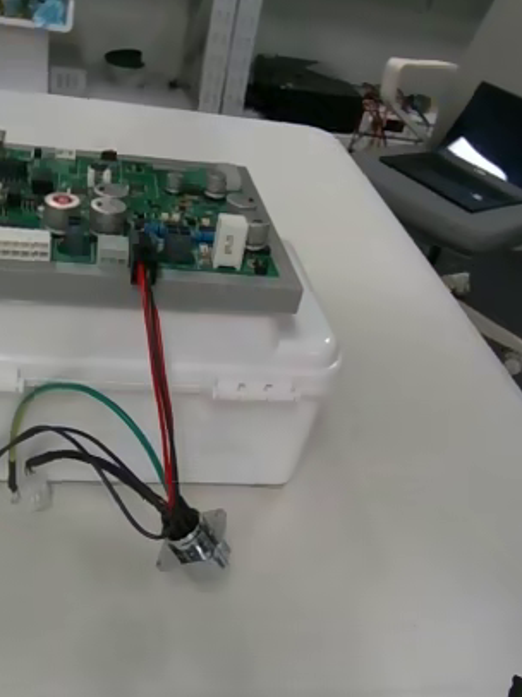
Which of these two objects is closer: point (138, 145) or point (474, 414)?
point (474, 414)

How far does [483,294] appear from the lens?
2296 mm

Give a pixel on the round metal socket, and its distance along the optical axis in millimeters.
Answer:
(196, 550), 342 millimeters

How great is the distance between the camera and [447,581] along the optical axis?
0.402 m

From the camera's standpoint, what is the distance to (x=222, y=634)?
1.118ft

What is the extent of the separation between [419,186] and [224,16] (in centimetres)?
138.7

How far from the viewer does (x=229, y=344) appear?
360mm

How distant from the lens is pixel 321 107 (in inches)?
110.94

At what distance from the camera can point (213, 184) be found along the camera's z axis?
1.348 feet

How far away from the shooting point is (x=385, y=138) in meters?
2.958

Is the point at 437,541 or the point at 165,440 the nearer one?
the point at 165,440

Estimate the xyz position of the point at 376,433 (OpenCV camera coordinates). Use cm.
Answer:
(8.6, 6.4, 50.6)

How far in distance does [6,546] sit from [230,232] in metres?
0.209

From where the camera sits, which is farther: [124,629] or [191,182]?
[191,182]

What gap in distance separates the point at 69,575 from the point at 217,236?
0.643 feet

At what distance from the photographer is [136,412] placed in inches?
14.60

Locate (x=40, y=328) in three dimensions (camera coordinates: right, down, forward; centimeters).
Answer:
(-11.1, -1.0, 33.5)

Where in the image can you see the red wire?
(160, 385)

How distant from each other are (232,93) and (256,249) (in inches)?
103.32
